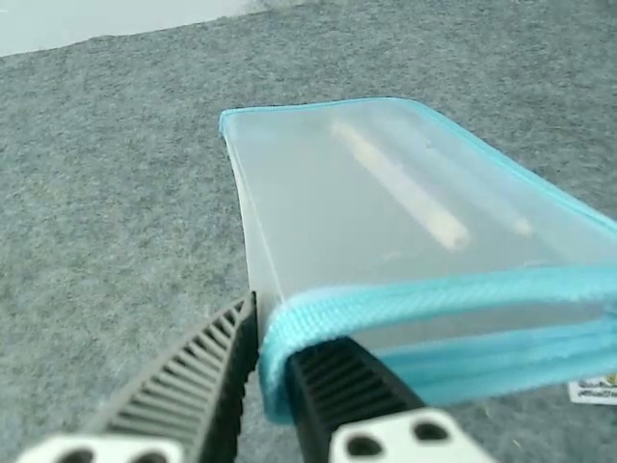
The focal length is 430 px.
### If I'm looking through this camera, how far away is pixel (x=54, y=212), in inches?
The depth is 10.3 inches.

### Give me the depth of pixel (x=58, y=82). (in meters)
I'd estimate 0.345 meters.

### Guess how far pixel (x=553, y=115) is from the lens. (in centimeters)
It's roughly 28.3 centimeters from the lens.

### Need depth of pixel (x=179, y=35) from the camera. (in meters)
About 0.375 meters from the camera.

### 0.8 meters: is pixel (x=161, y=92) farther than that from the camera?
No.

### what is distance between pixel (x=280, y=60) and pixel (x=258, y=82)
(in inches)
It's about 1.2 inches.

